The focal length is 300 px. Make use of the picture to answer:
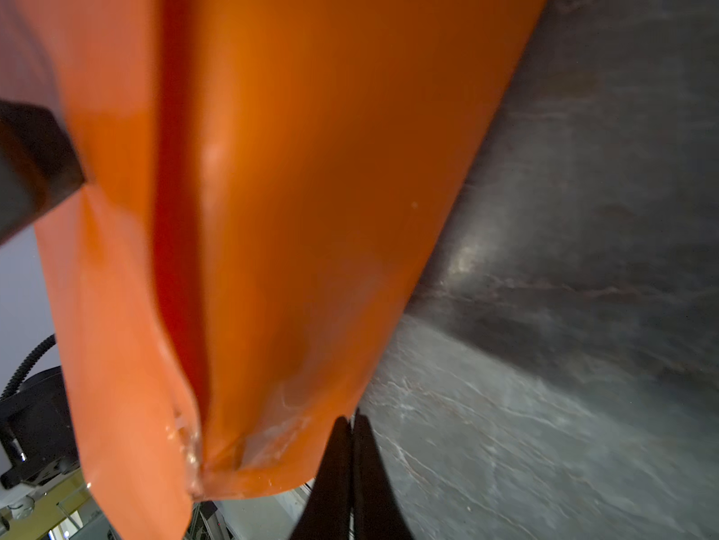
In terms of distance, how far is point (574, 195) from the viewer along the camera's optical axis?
0.241ft

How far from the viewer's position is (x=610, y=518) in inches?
3.97

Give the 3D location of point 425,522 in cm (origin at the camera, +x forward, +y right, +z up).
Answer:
(16.9, 3.5, -12.8)

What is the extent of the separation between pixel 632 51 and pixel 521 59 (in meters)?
0.019

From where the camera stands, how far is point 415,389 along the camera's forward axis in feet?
0.436

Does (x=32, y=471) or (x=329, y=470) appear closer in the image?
(x=329, y=470)

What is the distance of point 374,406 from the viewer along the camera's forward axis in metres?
0.157

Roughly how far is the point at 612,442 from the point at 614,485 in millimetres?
16

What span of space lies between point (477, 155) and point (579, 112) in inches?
0.90

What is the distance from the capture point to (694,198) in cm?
6.2

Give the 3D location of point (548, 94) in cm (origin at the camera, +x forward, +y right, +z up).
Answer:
(6.9, 4.3, 3.7)

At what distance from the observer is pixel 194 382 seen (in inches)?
2.40

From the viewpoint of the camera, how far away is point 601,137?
0.066 m

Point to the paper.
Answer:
(311, 187)

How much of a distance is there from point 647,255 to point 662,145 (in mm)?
22

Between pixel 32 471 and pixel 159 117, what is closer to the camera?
pixel 159 117

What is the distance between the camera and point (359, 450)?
7.7 cm

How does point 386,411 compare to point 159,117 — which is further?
point 386,411
